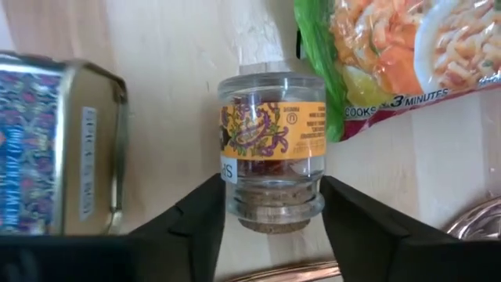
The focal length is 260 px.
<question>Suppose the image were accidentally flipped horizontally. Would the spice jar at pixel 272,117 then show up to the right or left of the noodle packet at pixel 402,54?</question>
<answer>Right</answer>
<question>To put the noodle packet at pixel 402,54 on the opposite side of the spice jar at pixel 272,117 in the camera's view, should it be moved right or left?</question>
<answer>Left</answer>
